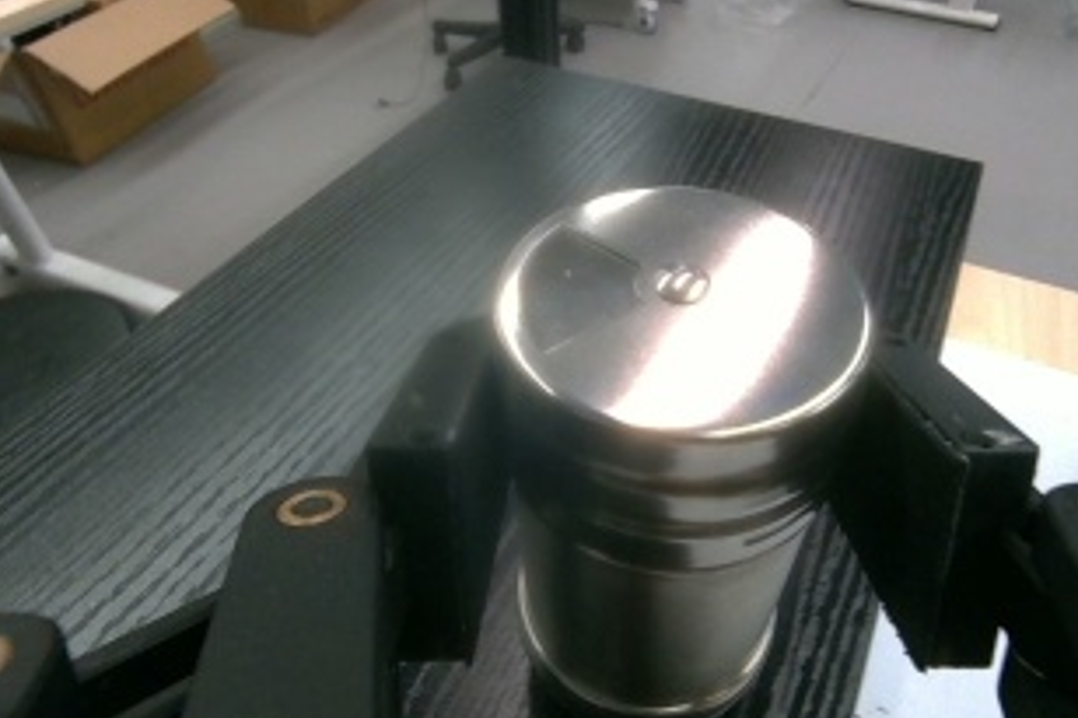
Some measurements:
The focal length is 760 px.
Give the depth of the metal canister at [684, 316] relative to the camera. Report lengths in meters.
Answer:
around 0.069 m
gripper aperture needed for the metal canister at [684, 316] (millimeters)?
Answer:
around 30 mm
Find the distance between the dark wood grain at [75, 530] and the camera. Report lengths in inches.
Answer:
around 6.3 in
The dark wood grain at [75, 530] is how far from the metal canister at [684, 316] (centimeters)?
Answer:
around 15.5 cm
